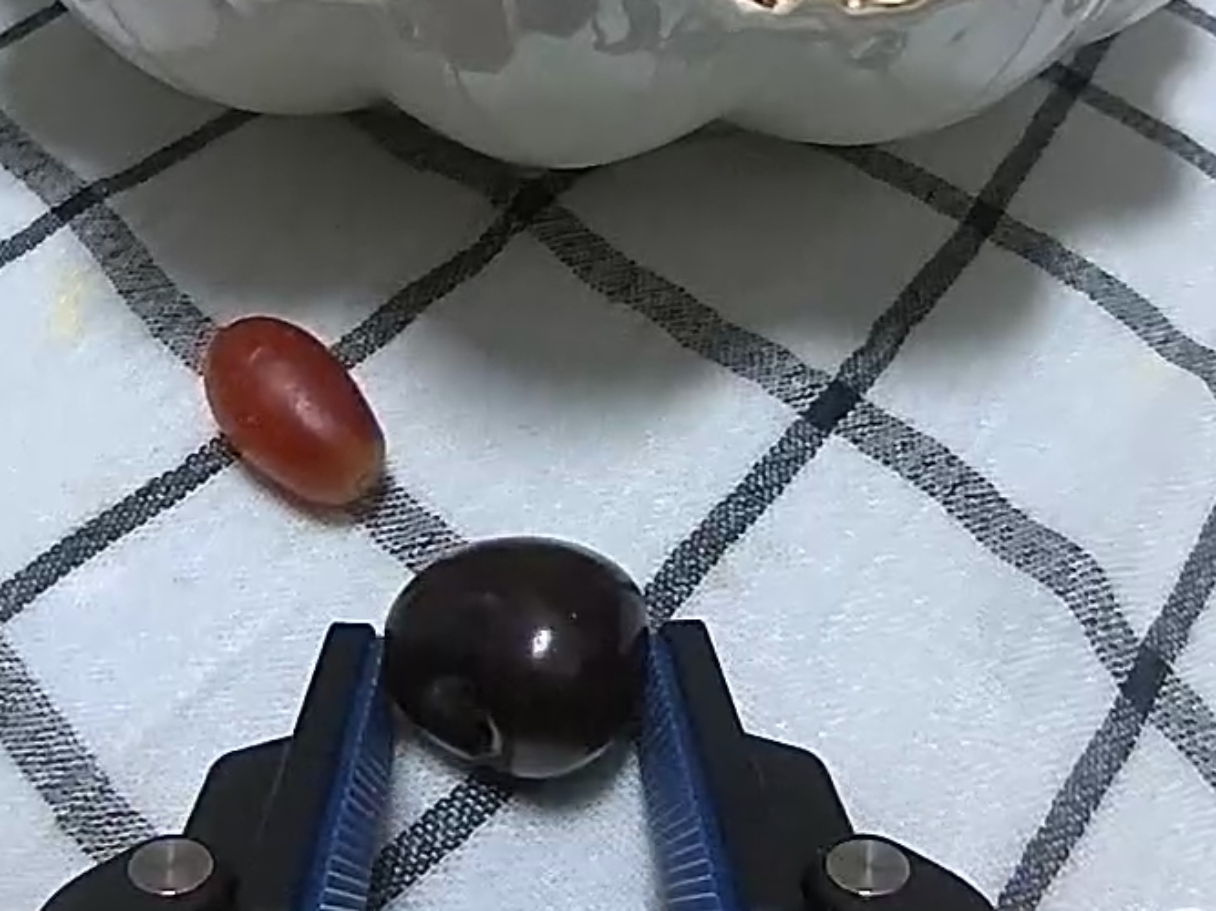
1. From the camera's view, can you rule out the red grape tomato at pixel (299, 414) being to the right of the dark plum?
Yes.
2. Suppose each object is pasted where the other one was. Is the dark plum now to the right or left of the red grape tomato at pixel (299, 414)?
Left.
